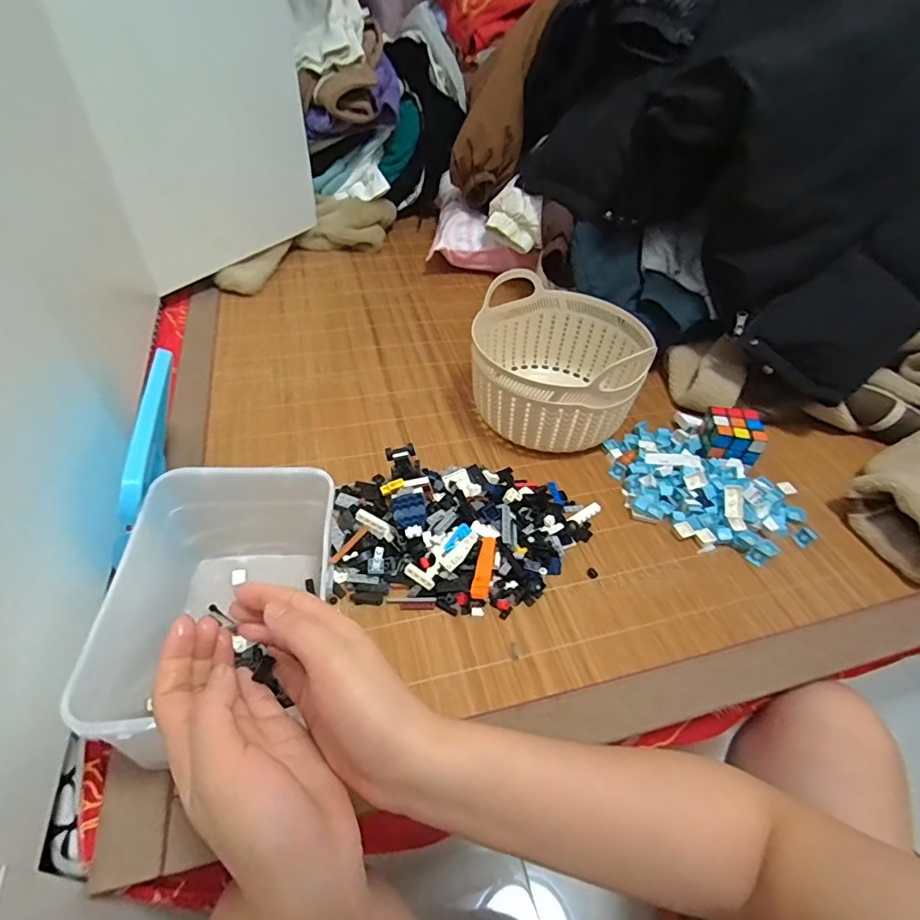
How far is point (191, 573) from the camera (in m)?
0.356
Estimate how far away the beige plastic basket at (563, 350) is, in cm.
67.8
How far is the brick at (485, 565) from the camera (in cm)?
50.6
